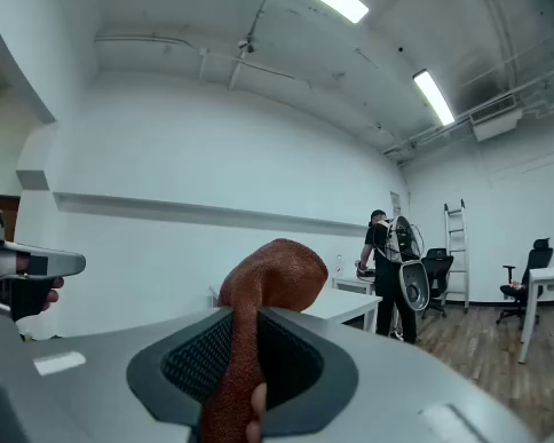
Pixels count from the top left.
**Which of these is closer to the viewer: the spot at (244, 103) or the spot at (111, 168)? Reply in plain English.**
The nearer one is the spot at (111, 168).

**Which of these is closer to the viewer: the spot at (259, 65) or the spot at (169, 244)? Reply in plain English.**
The nearer one is the spot at (169, 244).

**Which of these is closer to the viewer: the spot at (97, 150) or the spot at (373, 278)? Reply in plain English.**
The nearer one is the spot at (97, 150).

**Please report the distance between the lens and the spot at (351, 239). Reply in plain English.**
Somewhere near 239 centimeters.

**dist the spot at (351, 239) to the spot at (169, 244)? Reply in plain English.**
It's about 226 centimeters.

